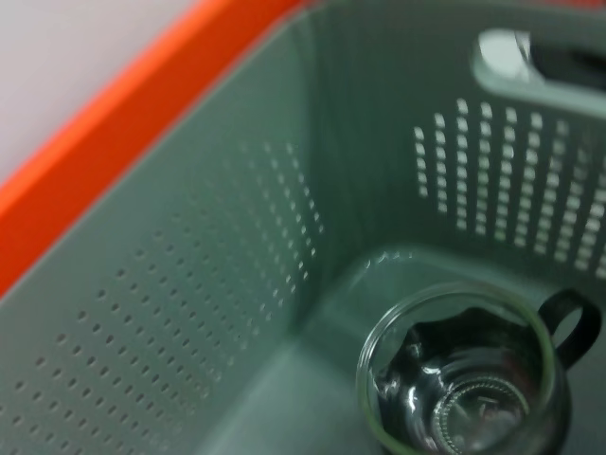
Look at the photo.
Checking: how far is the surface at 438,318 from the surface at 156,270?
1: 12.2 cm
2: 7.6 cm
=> 1
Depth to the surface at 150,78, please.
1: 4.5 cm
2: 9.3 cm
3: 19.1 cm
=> 3
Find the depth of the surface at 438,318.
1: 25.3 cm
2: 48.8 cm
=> 1
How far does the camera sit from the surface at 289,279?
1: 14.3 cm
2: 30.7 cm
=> 2
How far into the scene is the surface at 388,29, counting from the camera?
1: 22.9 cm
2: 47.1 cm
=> 1
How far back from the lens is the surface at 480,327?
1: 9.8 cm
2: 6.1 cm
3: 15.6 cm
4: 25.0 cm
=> 4
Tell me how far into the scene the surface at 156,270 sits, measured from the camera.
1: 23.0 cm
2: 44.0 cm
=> 1
